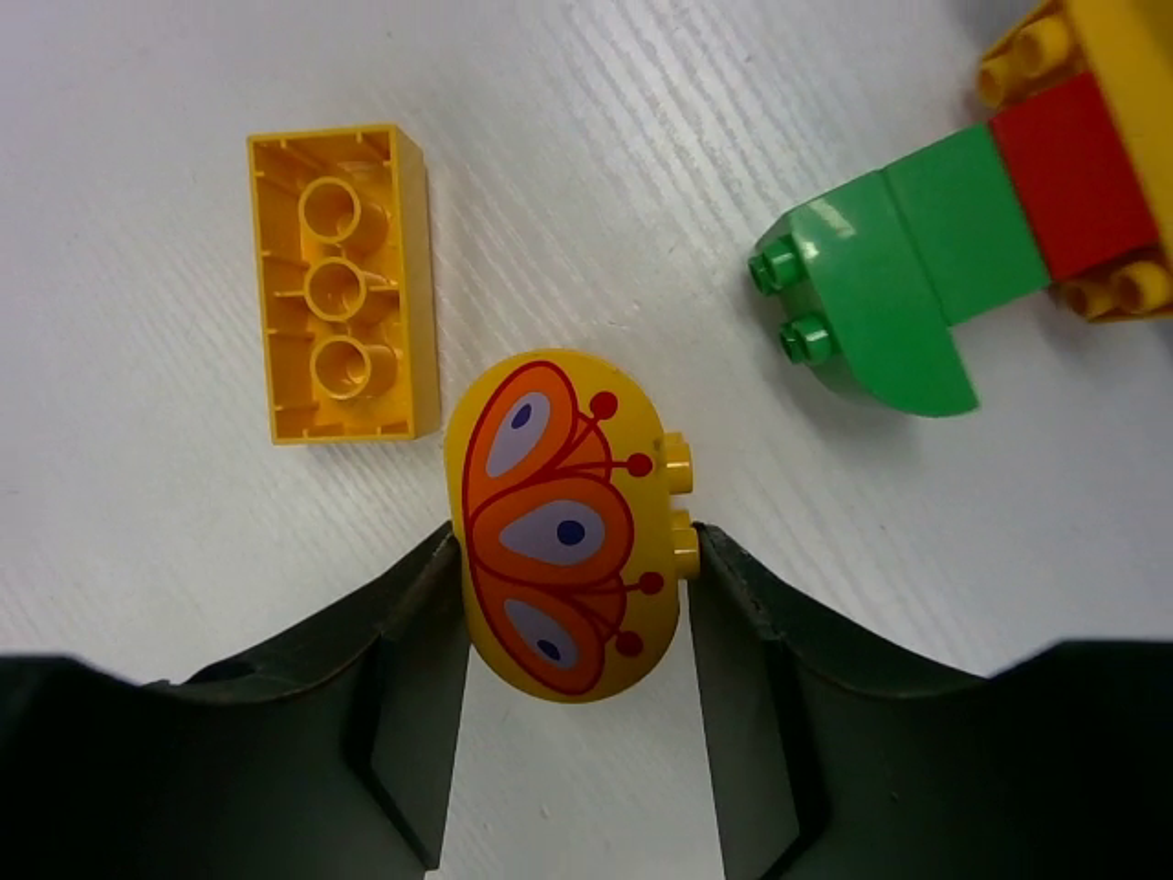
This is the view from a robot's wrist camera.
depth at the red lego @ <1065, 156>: 12.4 centimetres
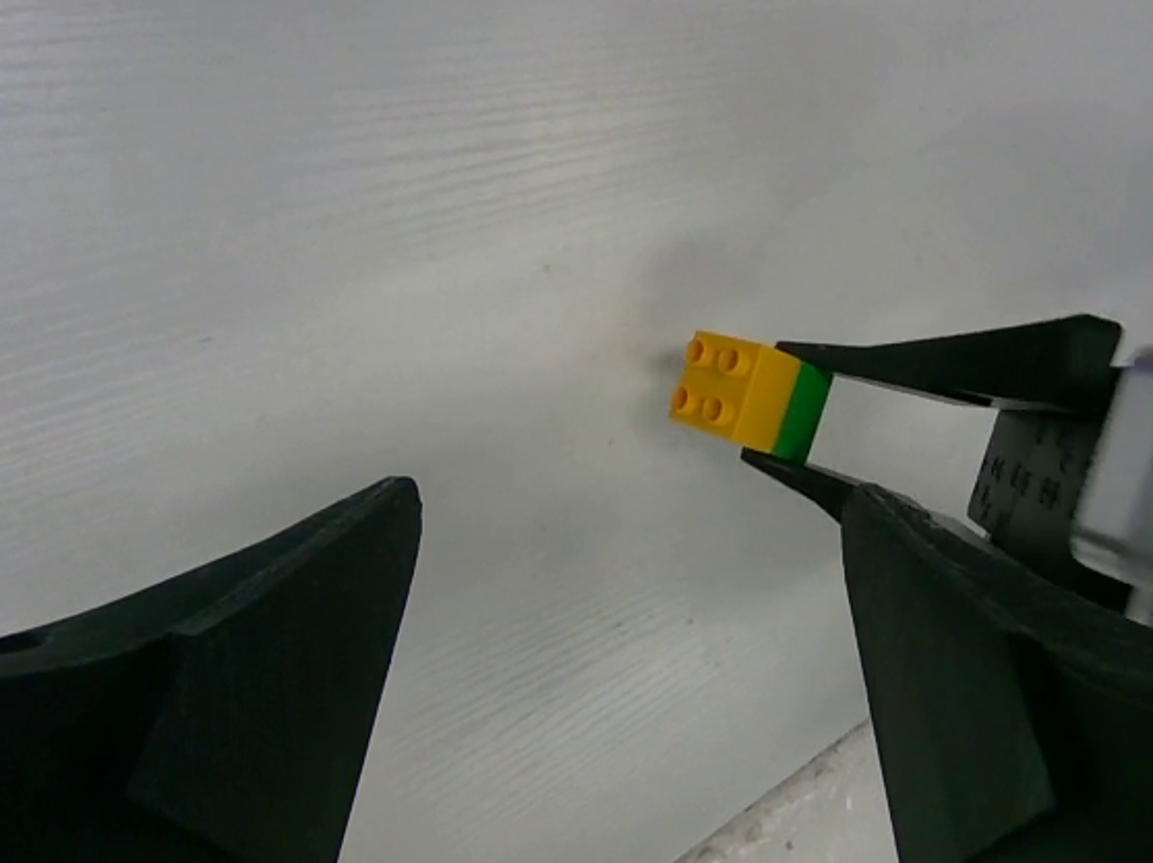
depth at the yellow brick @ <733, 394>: 25.5 centimetres
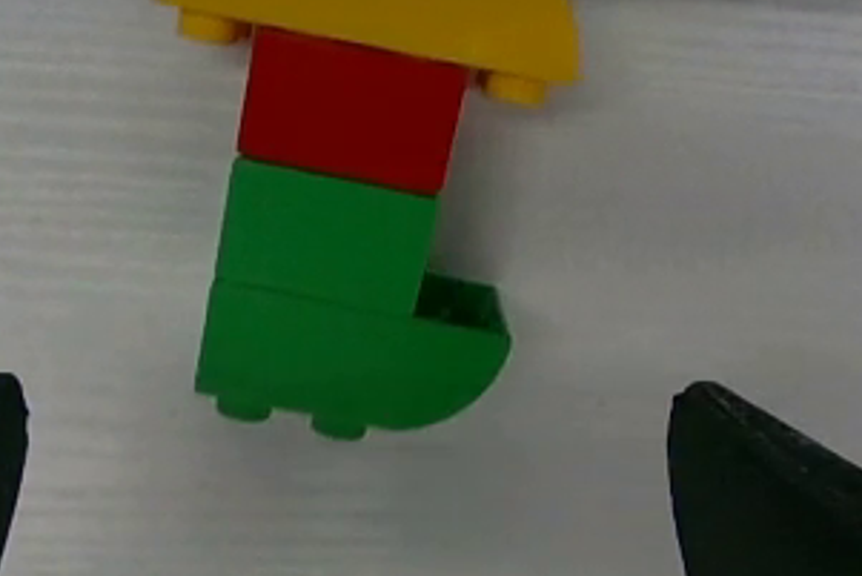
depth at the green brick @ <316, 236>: 16.7 centimetres
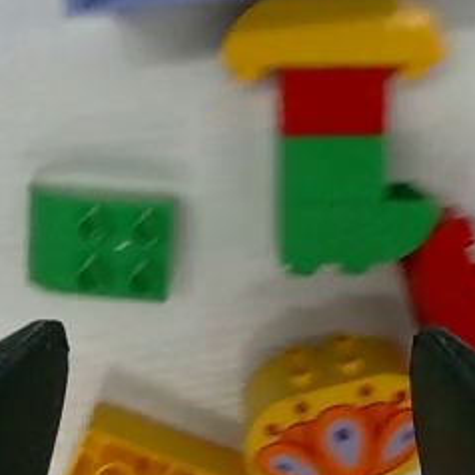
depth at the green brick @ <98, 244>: 23.8 centimetres
